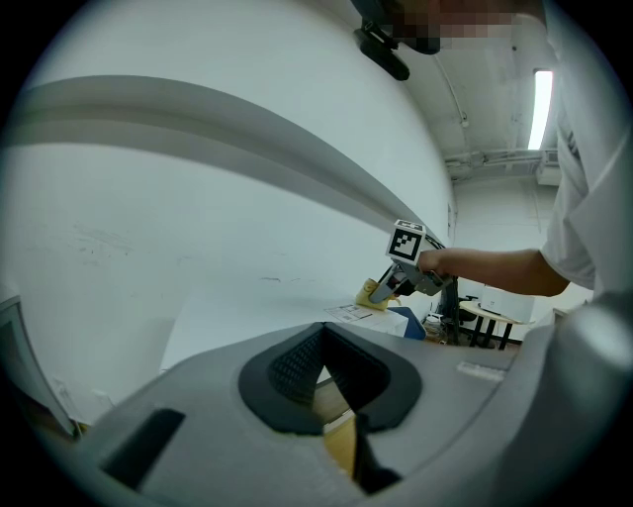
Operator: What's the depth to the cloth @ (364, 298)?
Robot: The cloth @ (364, 298) sits about 0.351 meters away.
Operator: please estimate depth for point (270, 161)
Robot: Close to 0.494 meters.
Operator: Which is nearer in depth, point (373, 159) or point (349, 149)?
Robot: It's point (349, 149).
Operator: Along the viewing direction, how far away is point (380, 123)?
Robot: Close to 0.633 meters.
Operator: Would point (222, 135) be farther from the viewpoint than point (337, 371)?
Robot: Yep
